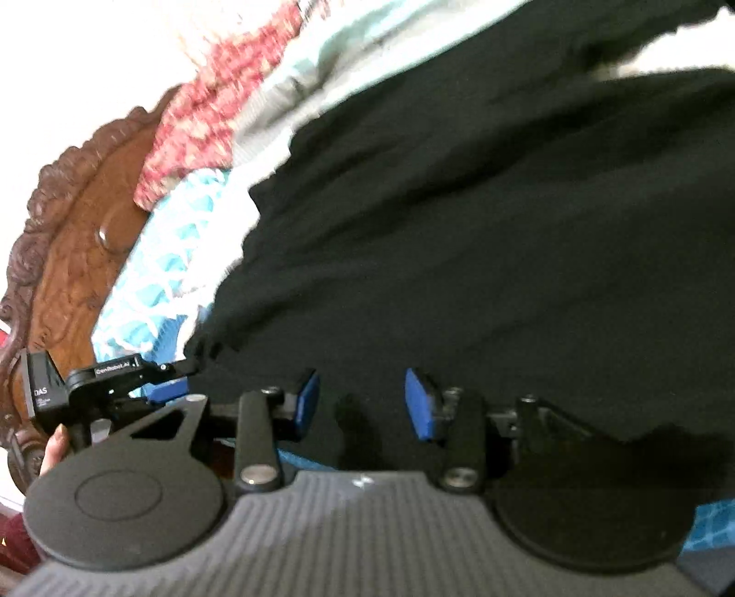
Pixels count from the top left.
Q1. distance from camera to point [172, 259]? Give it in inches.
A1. The depth is 27.3 in.

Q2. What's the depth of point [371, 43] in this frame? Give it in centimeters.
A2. Somewhere near 49.5 cm.

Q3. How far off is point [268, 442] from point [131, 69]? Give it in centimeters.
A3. About 161.1 cm, straight-line.

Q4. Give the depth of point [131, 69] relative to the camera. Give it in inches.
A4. Its depth is about 37.4 in.

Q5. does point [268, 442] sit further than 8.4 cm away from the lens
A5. No

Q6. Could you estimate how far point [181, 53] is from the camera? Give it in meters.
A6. The depth is 1.082 m.

